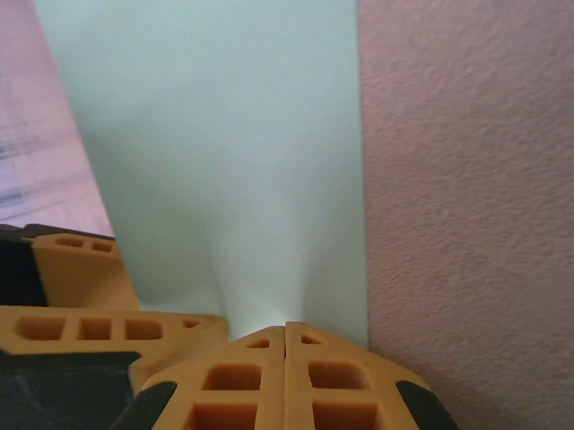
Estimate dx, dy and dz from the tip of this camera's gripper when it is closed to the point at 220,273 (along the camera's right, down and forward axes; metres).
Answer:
(-0.021, -0.015, 0.017)

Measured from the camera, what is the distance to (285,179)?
0.08m

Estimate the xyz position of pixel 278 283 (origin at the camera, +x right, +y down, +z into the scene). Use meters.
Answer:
(-0.002, 0.020, 0.098)

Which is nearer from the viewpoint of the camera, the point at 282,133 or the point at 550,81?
the point at 550,81

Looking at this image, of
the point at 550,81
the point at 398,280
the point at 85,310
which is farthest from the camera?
the point at 85,310

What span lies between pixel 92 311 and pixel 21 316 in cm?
1.6

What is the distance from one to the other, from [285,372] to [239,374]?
1.2 centimetres

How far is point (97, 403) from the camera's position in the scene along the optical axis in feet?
0.25

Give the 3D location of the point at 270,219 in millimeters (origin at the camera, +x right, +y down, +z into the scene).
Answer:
(-4, 2, 89)

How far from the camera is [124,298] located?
5.68 inches

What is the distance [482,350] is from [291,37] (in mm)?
67

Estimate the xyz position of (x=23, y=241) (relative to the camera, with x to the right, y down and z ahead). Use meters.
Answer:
(-0.095, 0.010, 0.127)

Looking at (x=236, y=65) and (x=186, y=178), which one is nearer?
(x=236, y=65)

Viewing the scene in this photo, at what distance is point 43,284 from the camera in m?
0.13

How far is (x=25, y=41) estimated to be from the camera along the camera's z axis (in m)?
0.21

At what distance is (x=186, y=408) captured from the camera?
5.7 cm

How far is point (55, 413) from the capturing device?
73 millimetres

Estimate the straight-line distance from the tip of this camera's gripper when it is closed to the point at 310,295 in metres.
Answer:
0.01

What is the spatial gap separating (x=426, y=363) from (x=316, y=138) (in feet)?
0.17

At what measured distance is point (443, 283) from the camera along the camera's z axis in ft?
0.20

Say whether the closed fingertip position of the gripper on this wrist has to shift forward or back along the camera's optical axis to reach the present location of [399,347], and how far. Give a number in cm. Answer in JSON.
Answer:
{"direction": "back", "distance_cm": 1.8}

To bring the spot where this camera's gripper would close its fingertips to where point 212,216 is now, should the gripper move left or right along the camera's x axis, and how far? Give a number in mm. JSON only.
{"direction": "left", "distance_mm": 21}

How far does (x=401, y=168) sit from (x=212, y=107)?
0.05 meters

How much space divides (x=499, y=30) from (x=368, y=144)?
0.03 meters

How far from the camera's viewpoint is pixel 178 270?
0.12m

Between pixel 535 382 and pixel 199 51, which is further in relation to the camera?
pixel 199 51

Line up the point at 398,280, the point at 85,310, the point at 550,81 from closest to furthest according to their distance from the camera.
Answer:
1. the point at 550,81
2. the point at 398,280
3. the point at 85,310
